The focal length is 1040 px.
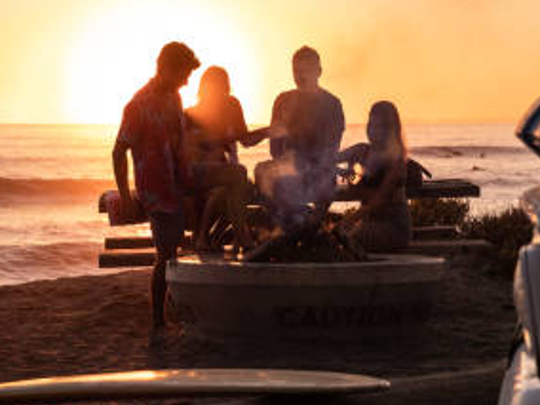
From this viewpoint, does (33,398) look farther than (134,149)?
No

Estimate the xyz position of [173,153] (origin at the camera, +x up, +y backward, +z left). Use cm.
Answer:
(36, -750, 70)

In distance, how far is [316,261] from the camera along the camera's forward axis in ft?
23.7

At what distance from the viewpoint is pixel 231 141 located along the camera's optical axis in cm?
894

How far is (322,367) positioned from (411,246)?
8.17ft

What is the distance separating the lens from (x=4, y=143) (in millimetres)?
76802

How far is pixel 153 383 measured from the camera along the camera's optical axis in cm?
449

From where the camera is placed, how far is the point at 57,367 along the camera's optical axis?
6939 millimetres

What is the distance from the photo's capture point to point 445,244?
912 cm

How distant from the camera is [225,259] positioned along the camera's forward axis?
24.1 ft

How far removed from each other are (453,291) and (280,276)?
3.51 m

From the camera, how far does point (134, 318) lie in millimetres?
8816

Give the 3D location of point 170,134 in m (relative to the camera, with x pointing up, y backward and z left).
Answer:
(0.49, -7.45, 0.72)

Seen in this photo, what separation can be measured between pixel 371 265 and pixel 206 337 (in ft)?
4.42

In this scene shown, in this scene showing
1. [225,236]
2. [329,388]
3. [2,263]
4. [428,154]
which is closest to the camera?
[329,388]

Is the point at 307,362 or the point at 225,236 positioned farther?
the point at 225,236

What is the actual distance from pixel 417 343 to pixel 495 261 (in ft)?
13.0

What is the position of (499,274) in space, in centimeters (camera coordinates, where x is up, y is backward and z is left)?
(-75, -1095, -238)

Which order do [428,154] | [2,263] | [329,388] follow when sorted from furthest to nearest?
[428,154] > [2,263] > [329,388]

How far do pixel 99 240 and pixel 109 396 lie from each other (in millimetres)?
16307

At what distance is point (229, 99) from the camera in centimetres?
910

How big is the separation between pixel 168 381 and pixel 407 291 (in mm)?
2989

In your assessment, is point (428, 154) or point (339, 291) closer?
point (339, 291)
